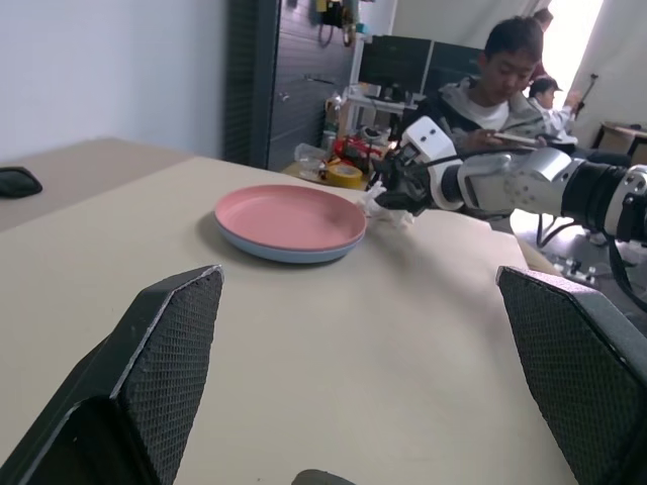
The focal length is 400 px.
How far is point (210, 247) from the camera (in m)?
0.466
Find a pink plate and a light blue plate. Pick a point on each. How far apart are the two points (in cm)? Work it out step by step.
Pink plate: pixel (293, 217), depth ≈ 56.1 cm
Light blue plate: pixel (268, 253), depth ≈ 44.0 cm
Offset in the image plane ≈ 5.0 cm
Depth offset = 56.1 - 44.0 = 12.1 cm
Distance = √(offset in the image plane² + depth offset²) = √(5.0² + 12.1²) = 13.1 cm
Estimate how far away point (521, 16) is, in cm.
102.3
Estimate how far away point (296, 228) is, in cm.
52.9
